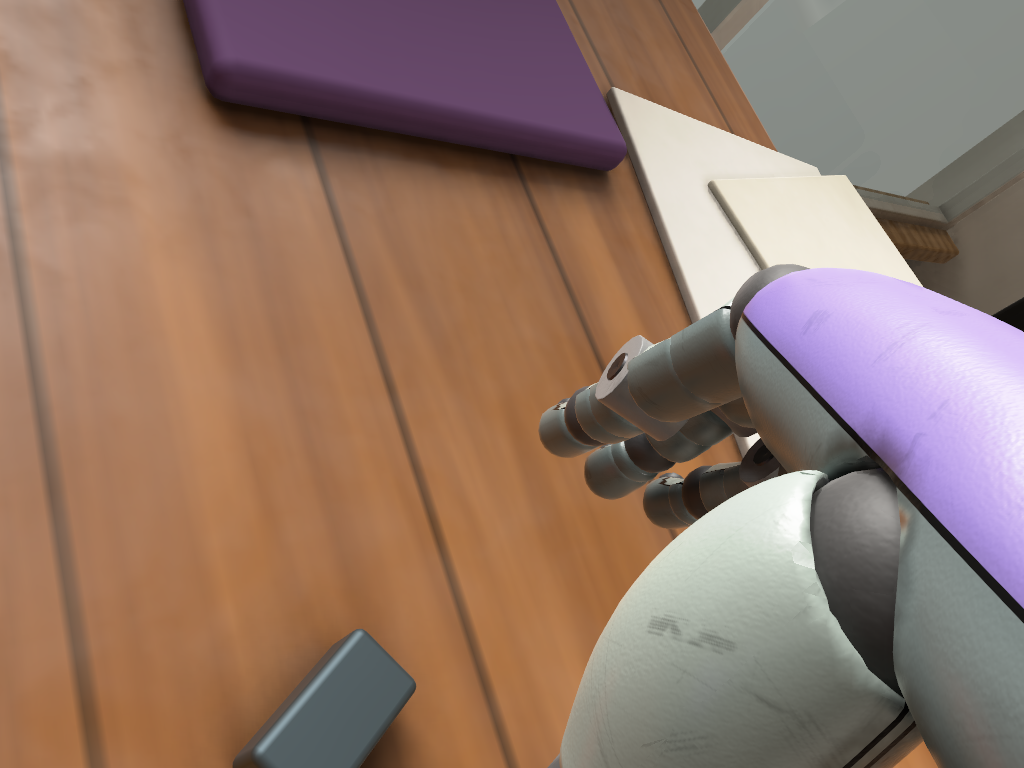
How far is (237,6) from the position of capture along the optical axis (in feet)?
1.15

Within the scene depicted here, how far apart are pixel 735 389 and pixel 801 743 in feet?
0.24

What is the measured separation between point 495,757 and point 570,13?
48.0 cm

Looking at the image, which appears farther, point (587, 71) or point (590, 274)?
point (587, 71)

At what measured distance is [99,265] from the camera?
0.924ft

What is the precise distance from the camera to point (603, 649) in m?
0.09

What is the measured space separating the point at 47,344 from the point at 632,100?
0.40m

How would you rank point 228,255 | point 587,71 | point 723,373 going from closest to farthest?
point 723,373, point 228,255, point 587,71

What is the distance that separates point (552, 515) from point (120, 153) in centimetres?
21.3

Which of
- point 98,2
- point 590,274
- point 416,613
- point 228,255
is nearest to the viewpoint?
point 416,613

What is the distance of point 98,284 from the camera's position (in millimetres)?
278

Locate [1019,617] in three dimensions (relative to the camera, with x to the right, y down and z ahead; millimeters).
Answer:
(36, 17, 60)

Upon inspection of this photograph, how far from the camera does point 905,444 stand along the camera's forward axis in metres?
0.08

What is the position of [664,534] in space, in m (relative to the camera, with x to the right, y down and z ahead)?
(0.067, 0.066, 0.370)

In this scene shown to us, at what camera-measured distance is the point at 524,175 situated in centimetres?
44.7

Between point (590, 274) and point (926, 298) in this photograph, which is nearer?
point (926, 298)

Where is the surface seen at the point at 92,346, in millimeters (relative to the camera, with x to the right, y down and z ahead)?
(-133, -12, 266)

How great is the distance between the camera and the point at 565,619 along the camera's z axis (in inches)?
12.49

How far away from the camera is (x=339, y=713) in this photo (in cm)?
23.2

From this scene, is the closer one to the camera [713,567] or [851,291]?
[713,567]

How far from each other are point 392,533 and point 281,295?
0.10m

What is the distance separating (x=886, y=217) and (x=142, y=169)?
222.1 cm

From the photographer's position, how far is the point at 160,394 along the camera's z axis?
0.889 feet
